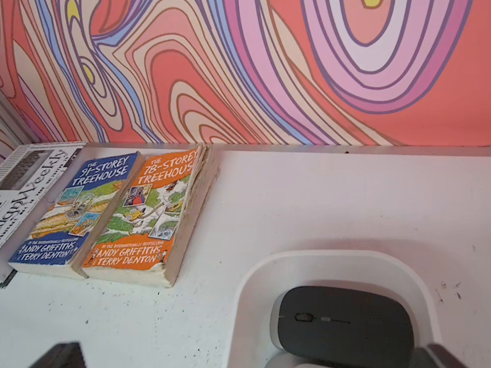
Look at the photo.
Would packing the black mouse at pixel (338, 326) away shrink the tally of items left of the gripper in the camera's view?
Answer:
No
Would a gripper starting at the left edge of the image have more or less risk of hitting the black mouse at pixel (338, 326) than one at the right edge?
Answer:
Less
